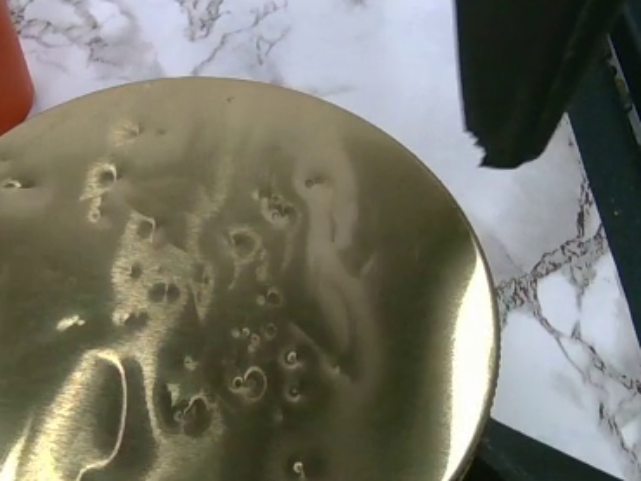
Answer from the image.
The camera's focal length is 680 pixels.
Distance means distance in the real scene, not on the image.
est. distance point (418, 239) to point (546, 192): 11.3 centimeters
farther from viewpoint point (600, 404) vs point (271, 255): point (600, 404)
point (418, 239) camera distance: 9.6 centimeters
greater camera distance (point (546, 192), point (231, 468)): point (546, 192)
measured depth of point (480, 426): 8.2 centimeters
